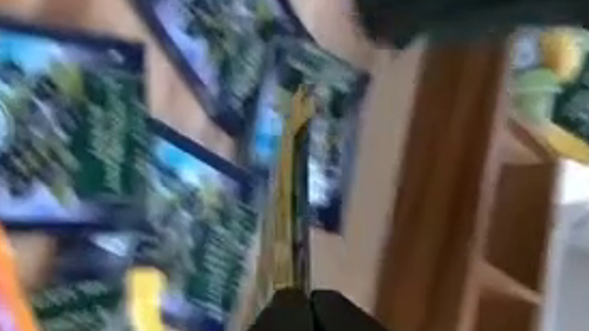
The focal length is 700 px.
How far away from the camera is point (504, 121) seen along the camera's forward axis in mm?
335

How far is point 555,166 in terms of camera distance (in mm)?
377

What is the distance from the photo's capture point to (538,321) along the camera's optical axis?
1.156 feet

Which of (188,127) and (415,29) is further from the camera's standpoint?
(188,127)

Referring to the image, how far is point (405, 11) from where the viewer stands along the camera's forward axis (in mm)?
196

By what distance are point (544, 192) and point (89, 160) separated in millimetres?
254

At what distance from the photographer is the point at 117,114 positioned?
22.6 centimetres

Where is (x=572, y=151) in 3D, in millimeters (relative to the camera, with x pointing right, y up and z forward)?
(146, 7, 376)

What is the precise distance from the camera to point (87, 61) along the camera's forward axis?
8.65 inches

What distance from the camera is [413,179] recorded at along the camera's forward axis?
0.347 metres

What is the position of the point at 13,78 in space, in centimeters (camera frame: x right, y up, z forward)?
(-8.3, 2.6, 20.1)

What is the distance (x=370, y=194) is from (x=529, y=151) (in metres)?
0.099

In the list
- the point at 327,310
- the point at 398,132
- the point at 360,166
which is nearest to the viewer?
the point at 327,310

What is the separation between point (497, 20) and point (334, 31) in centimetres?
13.3

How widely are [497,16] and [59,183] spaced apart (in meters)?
0.136

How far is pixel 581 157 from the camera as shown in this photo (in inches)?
14.79

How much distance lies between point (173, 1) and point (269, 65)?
0.051 m

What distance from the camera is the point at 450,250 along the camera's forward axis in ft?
1.044

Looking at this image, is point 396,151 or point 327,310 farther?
point 396,151

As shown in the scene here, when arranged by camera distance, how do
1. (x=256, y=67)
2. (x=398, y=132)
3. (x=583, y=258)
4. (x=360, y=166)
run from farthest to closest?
1. (x=583, y=258)
2. (x=398, y=132)
3. (x=360, y=166)
4. (x=256, y=67)

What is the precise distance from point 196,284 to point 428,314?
0.118 metres

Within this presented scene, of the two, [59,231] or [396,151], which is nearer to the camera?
[59,231]

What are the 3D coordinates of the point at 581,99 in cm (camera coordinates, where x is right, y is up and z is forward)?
(15.0, 3.4, 37.6)
